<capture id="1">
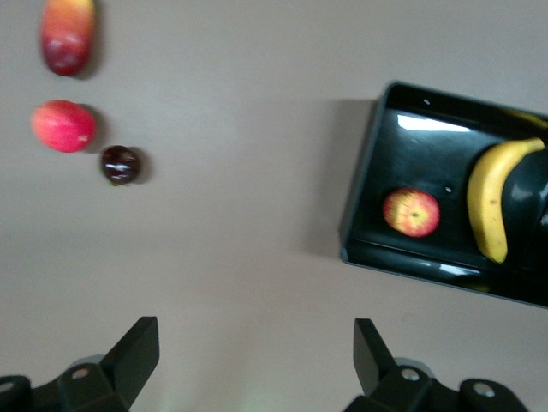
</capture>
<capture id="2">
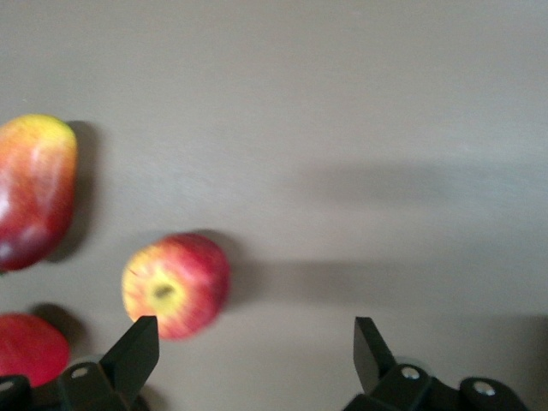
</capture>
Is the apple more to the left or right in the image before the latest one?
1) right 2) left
1) right

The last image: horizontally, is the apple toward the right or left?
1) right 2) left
2) left

